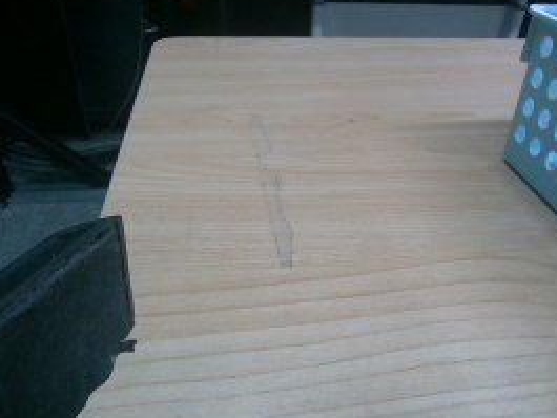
Find out if the surface at 280,137 is farther than 700 millimetres from the camera
Reply YES or NO.
Answer:
NO
How far do you reckon the surface at 49,385 is from the surface at 280,137 (mm)?
Answer:
Best guess: 234 millimetres.
Find the real distance, not the image one, between the surface at 181,280 and the surface at 137,311. I need it in mm.
Answer:
~21 millimetres
Report the point-to-point distance between the surface at 463,263 and the surface at 387,221. I need it in mm.
Answer:
Roughly 41 millimetres.
Is the surface at 463,263 at less than 140 millimetres from the camera? Reply YES or NO.
Answer:
NO
For this image, is the camera closer to the surface at 387,221 or not, when compared with the surface at 181,280? Reply YES or NO.
Answer:
NO
